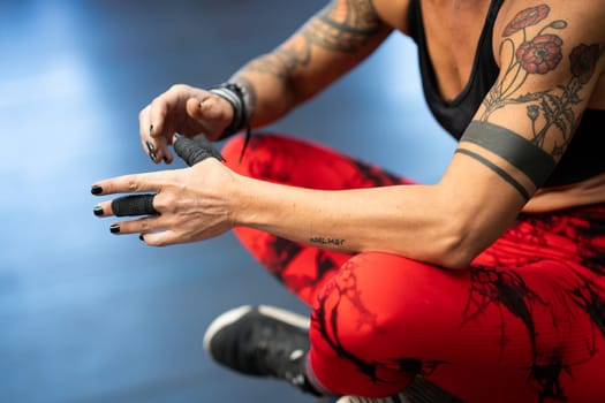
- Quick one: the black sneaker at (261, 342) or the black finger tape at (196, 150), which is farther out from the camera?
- the black sneaker
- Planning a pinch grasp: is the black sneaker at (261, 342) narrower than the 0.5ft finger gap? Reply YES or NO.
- YES
